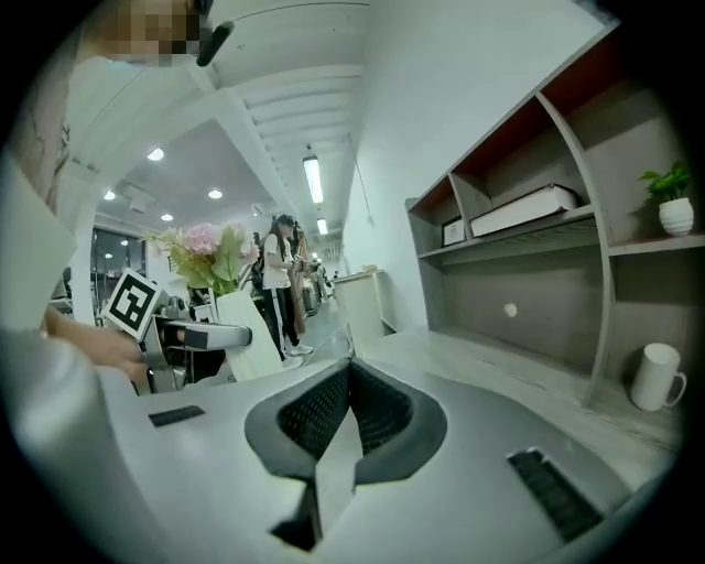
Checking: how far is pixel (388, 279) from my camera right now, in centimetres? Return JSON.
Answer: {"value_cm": 162}
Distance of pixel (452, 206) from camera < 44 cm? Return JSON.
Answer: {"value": false}
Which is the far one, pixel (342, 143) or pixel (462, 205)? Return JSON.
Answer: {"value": "pixel (342, 143)"}
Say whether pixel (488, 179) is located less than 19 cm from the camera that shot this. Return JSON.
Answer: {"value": false}
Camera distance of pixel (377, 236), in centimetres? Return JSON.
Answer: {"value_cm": 168}
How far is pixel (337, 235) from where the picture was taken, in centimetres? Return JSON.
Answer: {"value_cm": 400}
